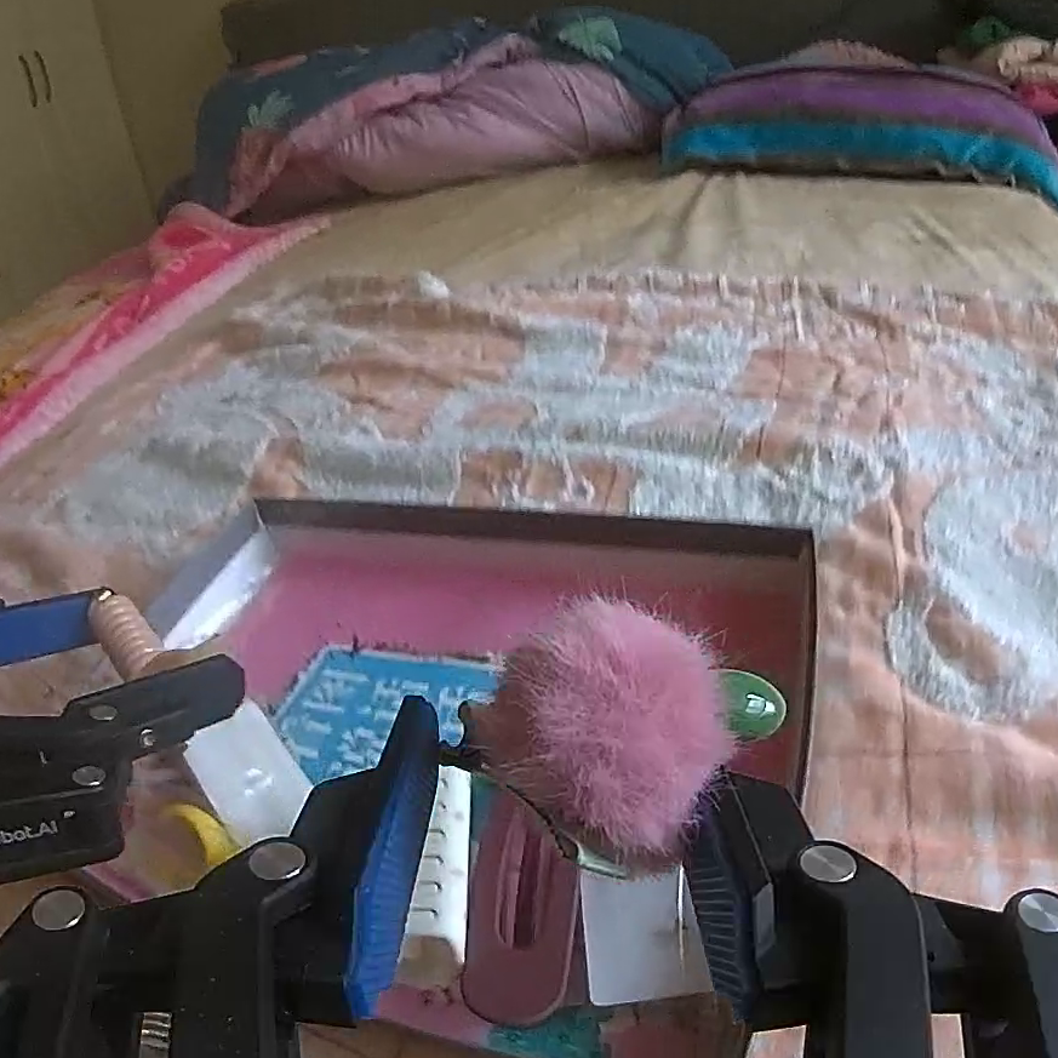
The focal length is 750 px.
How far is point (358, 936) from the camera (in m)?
0.071
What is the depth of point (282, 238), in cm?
110.1
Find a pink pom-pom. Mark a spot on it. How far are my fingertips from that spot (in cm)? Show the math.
Where the fingertips would meet: pixel (556, 740), depth ≈ 12.9 cm
Pink pom-pom: pixel (605, 727), depth ≈ 10.3 cm
Ahead = object depth - fingertip depth = 10.3 - 12.9 = -2.6 cm
Right of the fingertips ≈ 0.7 cm
Down from the fingertips ≈ -0.9 cm
Straight-line distance = √(ahead² + right² + down²) = √((-2.6)² + 0.7² + (-0.9)²) = 2.8 cm
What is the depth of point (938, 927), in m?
0.068
